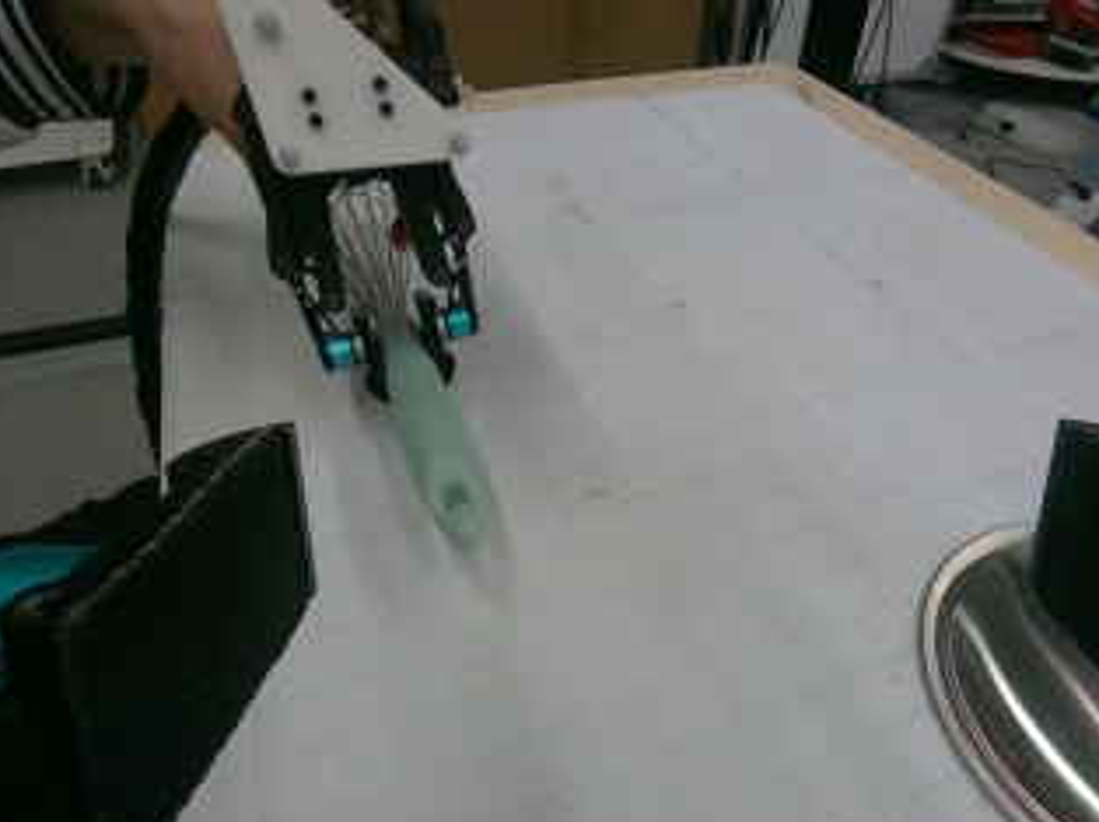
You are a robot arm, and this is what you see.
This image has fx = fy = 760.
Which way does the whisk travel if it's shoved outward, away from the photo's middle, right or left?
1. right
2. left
2
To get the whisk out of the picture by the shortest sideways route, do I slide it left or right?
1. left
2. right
1
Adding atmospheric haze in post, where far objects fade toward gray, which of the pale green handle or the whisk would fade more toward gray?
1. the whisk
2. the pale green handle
1
